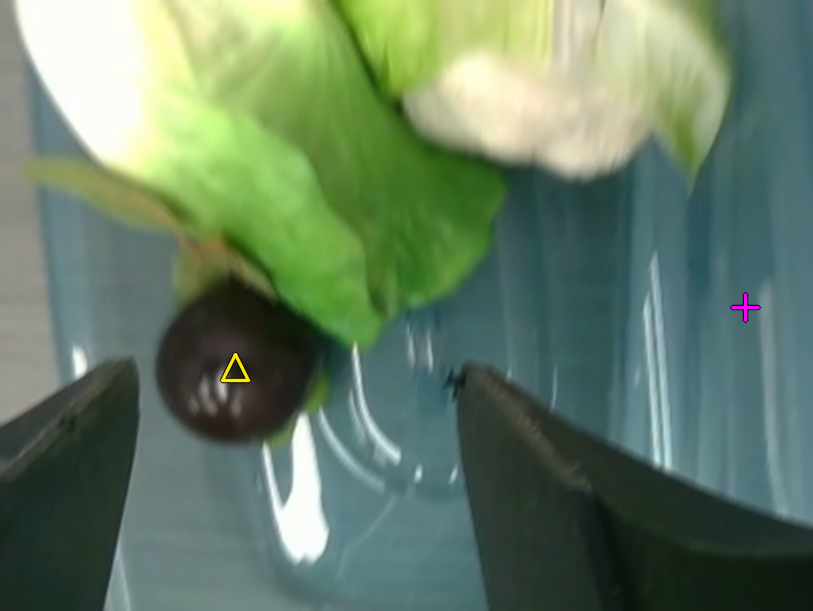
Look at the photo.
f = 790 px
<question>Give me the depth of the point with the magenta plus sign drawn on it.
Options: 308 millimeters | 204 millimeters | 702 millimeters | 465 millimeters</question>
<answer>308 millimeters</answer>
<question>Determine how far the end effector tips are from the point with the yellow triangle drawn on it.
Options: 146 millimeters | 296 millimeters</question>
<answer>146 millimeters</answer>
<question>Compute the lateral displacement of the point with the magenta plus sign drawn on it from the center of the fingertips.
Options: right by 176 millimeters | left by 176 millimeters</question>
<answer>right by 176 millimeters</answer>
